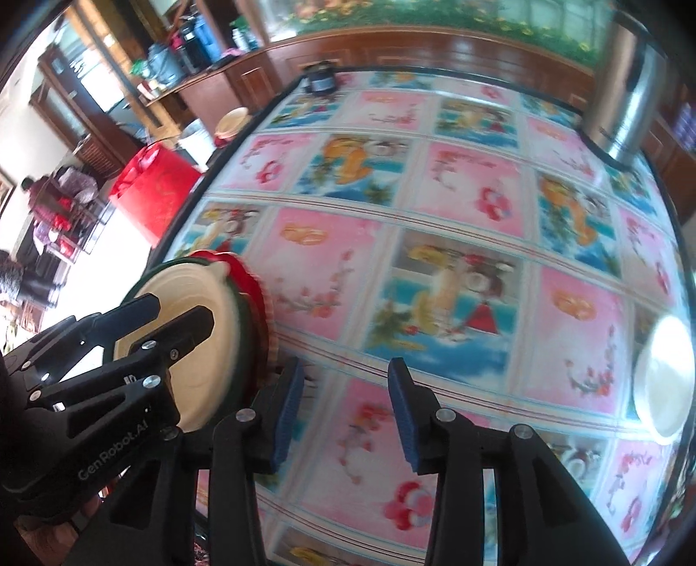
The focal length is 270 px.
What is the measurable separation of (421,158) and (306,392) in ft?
0.93

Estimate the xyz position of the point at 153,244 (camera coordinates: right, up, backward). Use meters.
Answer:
(-0.552, 0.143, -0.619)

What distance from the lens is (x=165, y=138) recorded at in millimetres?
1522

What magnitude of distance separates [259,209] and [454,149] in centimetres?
25.6

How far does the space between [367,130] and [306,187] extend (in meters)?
0.13

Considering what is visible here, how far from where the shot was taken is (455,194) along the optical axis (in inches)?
10.04

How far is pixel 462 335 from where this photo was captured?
203 mm

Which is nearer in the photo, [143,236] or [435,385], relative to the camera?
[435,385]

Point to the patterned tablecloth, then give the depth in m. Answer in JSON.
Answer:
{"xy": [435, 261], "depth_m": 0.232}

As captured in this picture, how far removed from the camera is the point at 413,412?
8.2 cm

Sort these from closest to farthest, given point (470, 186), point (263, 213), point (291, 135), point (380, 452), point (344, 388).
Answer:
point (380, 452) < point (344, 388) < point (470, 186) < point (263, 213) < point (291, 135)

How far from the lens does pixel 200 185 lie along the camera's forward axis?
0.36 metres

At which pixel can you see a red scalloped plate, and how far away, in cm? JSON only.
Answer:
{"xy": [257, 283], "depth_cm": 20.8}

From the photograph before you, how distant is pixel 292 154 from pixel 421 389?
0.35m

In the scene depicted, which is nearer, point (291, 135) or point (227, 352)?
point (227, 352)

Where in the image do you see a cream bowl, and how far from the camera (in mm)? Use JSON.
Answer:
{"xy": [205, 296], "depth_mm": 192}

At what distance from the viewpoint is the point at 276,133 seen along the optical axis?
14.69 inches

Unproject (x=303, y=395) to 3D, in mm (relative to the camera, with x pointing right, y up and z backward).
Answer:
(-35, -84, -212)

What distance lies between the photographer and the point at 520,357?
0.605 feet

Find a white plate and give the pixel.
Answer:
(661,379)

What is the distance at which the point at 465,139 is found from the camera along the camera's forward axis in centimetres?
28.7
